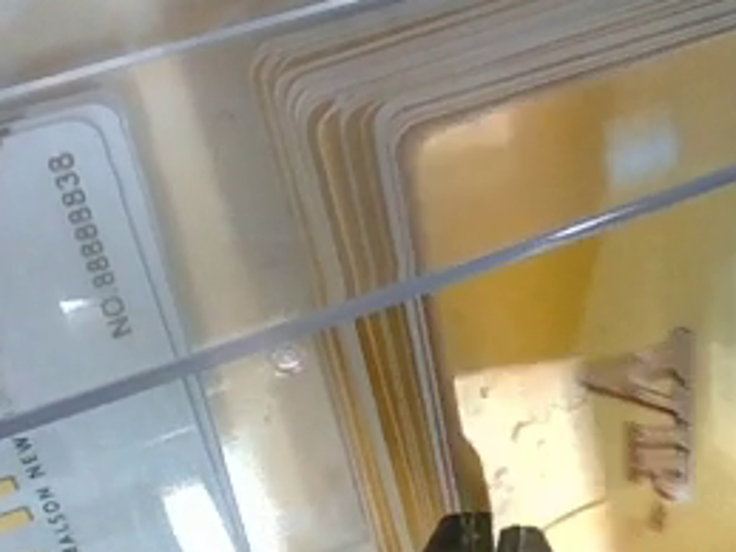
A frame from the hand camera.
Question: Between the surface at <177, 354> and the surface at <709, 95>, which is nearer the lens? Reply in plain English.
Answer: Comparing the surface at <709, 95> and the surface at <177, 354>, the smaller distance from the camera belongs to the surface at <709, 95>.

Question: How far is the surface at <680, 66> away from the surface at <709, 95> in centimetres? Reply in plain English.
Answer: Measured point to point, the surface at <680, 66> and the surface at <709, 95> are 0.5 centimeters apart.

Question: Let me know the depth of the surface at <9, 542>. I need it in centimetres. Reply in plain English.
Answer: From the viewpoint of this photo, the surface at <9, 542> is 16.6 centimeters away.

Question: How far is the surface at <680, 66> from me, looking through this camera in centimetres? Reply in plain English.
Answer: The estimated depth of the surface at <680, 66> from the camera is 12.9 centimeters.

